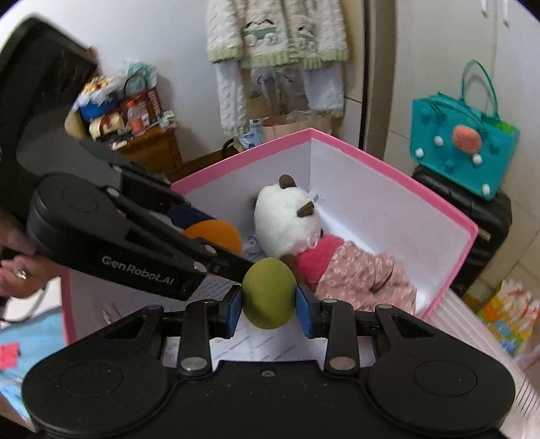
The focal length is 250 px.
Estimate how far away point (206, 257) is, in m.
0.130
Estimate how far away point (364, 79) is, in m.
0.586
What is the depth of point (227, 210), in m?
0.262
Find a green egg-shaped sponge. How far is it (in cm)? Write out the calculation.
Location: (269, 285)
Endpoints: (269, 257), (269, 329)
Size in the image = 329 - 257 = 72 px
True size ~ 4.2 cm
Distance = focal length * true size / size in the image = 250 * 4.2 / 72 = 14.6 cm
